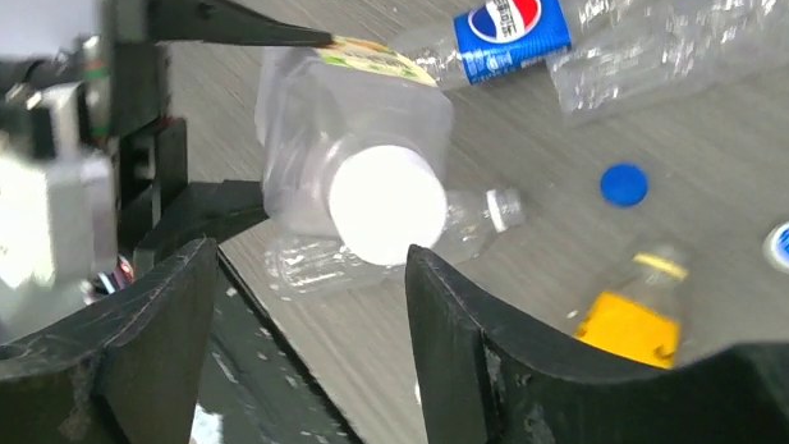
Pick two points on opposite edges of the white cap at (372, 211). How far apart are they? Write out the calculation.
Actual size ≈ 3.9 cm
Opposite edges: (338, 229), (437, 179)
Apparent size = √((437 - 338)² + (229 - 179)²) = 111 px
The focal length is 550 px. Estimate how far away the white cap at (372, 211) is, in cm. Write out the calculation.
Distance = focal length × actual size / apparent size = 550 × 3.9 / 111 = 19.3 cm
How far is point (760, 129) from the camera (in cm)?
36.5
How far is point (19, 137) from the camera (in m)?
0.163
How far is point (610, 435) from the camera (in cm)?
4.9
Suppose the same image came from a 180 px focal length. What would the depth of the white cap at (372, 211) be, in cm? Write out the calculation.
Distance = focal length × actual size / apparent size = 180 × 3.9 / 111 = 6.3 cm
